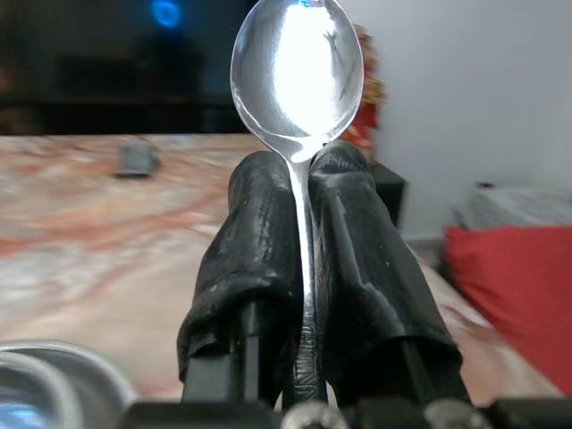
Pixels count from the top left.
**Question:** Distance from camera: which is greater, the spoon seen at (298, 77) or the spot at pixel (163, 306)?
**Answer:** spot at pixel (163, 306)

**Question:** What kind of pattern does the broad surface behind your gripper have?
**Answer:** It has a marbled pattern of cream, pink and orange-red streaks.

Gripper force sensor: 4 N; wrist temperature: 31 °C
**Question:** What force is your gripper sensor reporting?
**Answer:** The gripper force sensor reads 4 N.

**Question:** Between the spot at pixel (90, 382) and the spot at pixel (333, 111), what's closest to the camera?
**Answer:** spot at pixel (333, 111)

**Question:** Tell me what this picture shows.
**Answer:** A shiny metal spoon is held upright between two black gripper fingers, with a marbled pinkish surface, a dark screen and something red blurred in the background.

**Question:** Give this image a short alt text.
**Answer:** Metal spoon gripped upright by a robot's black fingers.

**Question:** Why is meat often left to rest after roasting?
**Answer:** Resting lets the juices settle back through the meat, so less runs out when it's cut.

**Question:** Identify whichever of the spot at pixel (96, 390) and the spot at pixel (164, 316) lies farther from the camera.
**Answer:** spot at pixel (164, 316)

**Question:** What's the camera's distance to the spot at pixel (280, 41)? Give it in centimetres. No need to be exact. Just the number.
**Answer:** 11

